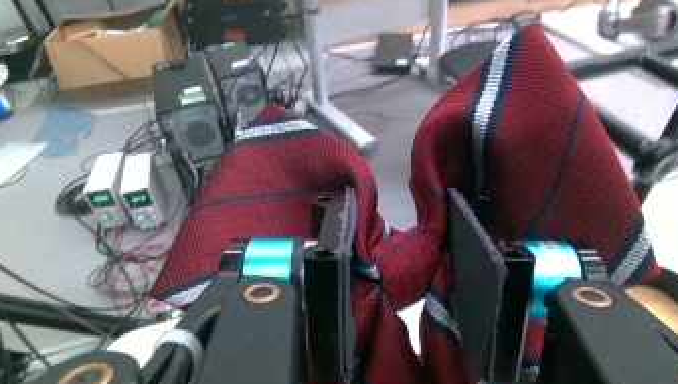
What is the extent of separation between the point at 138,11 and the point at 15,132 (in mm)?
827

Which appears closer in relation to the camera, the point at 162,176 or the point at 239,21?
the point at 162,176

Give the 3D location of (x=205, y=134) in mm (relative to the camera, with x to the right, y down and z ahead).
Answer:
(-393, -169, 1321)

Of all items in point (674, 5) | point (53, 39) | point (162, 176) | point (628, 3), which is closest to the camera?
point (162, 176)

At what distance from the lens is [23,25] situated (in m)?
2.473

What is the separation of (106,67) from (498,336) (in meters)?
2.401

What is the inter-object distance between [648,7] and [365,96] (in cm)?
141.9

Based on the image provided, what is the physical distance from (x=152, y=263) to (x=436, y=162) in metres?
1.383

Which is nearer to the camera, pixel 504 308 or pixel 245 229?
pixel 504 308

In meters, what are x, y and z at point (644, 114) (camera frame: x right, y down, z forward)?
(1.212, -0.309, 1.687)

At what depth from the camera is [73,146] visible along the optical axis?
1.920 meters

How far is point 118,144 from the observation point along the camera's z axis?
75.03 inches

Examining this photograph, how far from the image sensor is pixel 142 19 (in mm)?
2273

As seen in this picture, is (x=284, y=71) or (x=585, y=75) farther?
(x=284, y=71)

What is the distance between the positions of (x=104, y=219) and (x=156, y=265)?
25.2 cm

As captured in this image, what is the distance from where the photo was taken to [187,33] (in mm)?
2472

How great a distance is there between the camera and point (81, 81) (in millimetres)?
2140

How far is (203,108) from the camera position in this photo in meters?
1.278

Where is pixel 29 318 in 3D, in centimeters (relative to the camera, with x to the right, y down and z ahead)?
(-66.1, 27.1, 95.5)

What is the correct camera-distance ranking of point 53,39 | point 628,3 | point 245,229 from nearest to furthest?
point 245,229 < point 53,39 < point 628,3

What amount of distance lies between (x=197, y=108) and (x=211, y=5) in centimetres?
142.3

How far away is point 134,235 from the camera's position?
4.709 ft

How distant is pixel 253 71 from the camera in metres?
1.474
